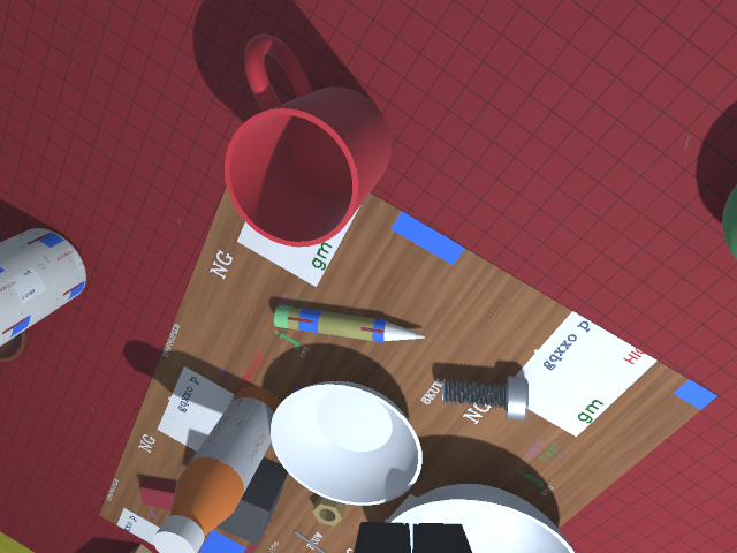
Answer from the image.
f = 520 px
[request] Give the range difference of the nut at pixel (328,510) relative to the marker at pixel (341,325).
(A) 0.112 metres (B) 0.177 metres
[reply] A
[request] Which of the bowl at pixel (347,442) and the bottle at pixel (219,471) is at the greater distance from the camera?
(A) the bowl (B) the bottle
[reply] A
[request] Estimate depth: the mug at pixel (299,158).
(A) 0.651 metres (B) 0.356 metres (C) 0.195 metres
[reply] B
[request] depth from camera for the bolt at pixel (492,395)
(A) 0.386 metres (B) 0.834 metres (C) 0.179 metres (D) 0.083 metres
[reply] A
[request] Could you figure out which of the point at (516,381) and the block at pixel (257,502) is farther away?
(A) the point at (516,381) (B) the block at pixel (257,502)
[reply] B
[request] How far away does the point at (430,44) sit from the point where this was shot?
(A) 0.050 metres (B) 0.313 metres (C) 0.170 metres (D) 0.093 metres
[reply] B
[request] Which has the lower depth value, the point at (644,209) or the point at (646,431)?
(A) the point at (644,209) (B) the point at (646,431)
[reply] A
